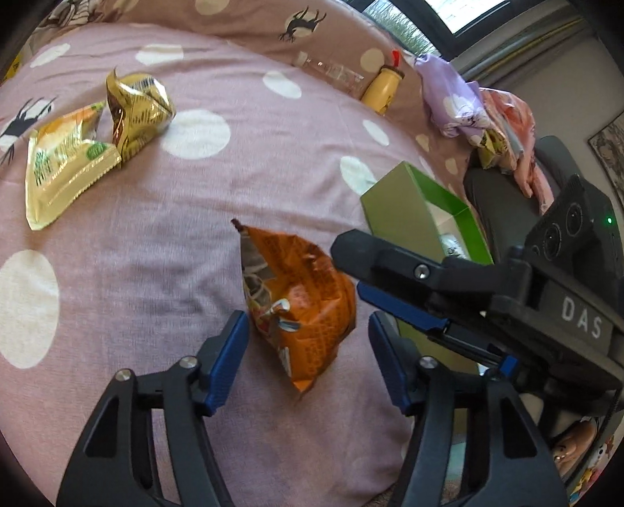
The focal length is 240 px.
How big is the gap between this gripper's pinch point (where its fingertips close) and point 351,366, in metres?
0.069

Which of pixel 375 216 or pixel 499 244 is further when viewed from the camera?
pixel 499 244

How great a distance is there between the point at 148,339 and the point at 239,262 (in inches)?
3.13

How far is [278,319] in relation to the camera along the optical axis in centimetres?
11.1

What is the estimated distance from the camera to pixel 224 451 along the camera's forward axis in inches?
3.68

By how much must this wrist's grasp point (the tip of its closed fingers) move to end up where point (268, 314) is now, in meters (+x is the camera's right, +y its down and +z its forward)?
(-0.022, -0.005, -0.015)

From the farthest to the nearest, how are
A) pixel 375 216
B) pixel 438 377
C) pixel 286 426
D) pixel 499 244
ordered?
pixel 499 244 > pixel 375 216 > pixel 286 426 > pixel 438 377

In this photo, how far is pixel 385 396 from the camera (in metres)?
0.171

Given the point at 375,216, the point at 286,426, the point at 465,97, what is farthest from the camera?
the point at 465,97

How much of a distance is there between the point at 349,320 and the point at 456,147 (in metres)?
0.878

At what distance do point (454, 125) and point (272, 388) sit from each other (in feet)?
2.422

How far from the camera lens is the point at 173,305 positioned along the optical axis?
120mm

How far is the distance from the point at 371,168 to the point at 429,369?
1.025ft

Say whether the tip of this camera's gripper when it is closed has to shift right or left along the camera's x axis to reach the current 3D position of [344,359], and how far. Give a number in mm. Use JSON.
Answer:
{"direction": "right", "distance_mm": 24}

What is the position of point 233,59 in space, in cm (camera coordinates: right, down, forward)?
(-12.1, -29.7, 25.8)

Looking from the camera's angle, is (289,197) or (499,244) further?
(499,244)

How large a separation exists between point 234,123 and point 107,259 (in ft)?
0.592

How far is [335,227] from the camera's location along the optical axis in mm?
228

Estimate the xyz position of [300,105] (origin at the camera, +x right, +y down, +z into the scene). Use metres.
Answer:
(-0.019, -0.217, 0.300)

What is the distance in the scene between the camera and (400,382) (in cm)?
7.0

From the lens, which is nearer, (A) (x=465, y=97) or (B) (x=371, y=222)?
(B) (x=371, y=222)

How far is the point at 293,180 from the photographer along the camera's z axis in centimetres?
22.3

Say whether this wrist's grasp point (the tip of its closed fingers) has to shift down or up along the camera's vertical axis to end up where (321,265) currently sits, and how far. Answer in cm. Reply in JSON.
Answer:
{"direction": "up", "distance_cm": 2.9}

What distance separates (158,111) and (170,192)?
2.46 inches

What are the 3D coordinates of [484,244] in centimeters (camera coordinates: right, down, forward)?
(27.3, -1.7, 31.0)

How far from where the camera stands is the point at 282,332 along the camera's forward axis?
0.108 metres

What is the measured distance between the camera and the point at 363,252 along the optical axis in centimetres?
9.5
